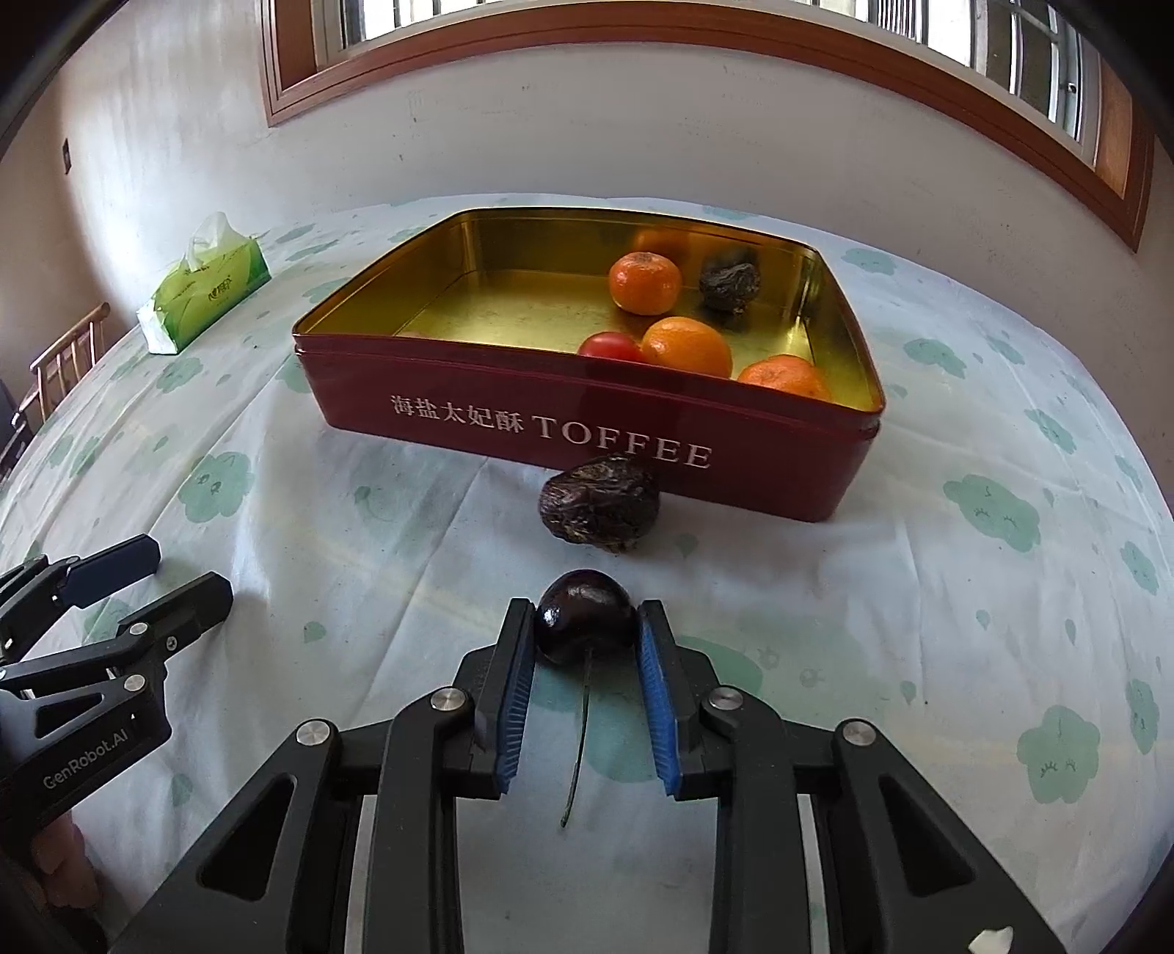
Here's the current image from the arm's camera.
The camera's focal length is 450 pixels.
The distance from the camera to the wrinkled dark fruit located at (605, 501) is 13 cm.
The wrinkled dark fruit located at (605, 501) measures 4 cm across.
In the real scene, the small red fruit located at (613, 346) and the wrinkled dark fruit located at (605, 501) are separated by 8 cm, point to point.
